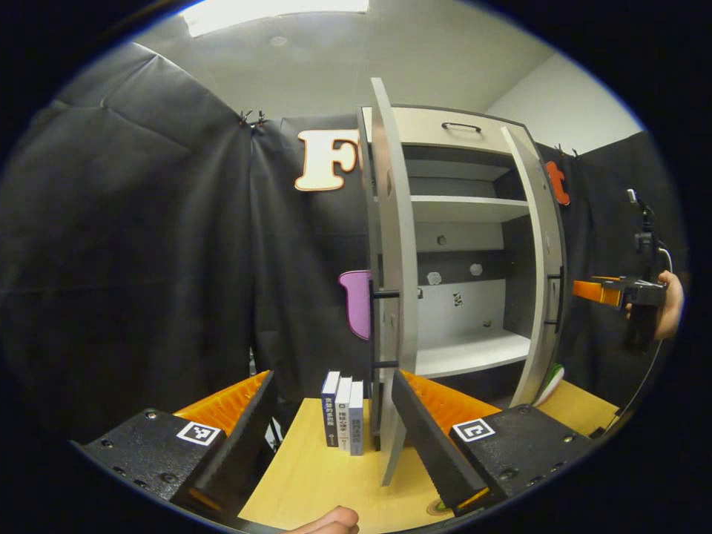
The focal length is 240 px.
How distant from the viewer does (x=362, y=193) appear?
824 millimetres

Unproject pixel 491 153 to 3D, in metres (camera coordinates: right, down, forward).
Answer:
(0.371, -0.343, 0.491)

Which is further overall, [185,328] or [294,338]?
[294,338]

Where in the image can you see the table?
[319, 475]

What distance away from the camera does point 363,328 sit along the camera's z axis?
2.820ft

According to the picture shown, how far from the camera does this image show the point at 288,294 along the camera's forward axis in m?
0.828

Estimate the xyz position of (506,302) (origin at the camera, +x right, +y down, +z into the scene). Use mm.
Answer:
(546, 141, 720)

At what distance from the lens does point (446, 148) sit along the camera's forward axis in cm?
50.3

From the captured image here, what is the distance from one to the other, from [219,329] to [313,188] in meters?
0.625

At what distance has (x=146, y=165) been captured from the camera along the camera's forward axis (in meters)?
0.312

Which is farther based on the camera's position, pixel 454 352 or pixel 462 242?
pixel 462 242

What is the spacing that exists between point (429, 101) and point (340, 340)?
6.764ft

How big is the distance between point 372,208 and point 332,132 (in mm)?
601

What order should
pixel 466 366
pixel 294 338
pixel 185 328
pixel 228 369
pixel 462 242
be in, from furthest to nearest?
pixel 294 338 → pixel 462 242 → pixel 228 369 → pixel 466 366 → pixel 185 328

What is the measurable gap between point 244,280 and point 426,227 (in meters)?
0.627

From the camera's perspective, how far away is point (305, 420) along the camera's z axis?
688 mm

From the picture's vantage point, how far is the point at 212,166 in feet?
1.835

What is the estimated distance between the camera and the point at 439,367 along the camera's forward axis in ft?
1.641
